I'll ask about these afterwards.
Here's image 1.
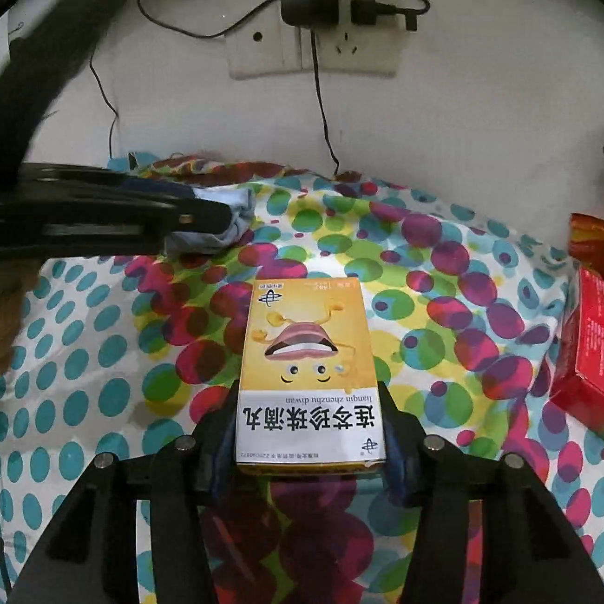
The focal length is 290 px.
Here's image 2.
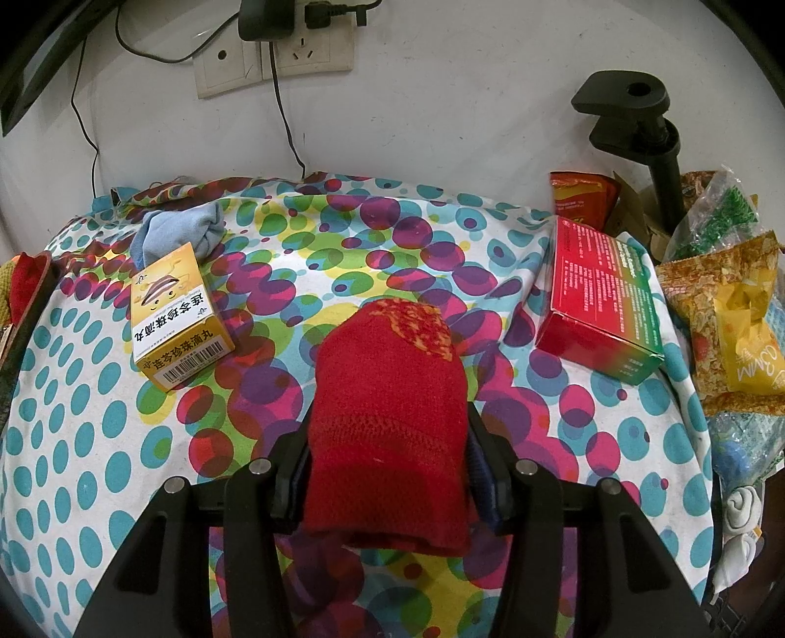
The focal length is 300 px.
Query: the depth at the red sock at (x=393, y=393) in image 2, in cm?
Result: 8.7 centimetres
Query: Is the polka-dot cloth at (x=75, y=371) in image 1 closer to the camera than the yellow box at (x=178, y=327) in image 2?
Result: no
